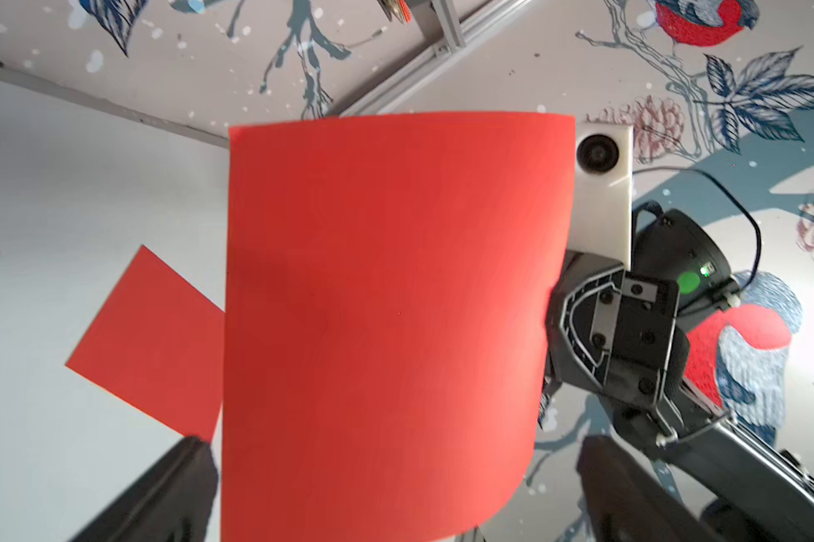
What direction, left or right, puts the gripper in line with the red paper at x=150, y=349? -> left
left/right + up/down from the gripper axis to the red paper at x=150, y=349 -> 9.1 inches to the left, 7.6 inches down
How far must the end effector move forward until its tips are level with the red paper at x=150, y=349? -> 9.2 inches
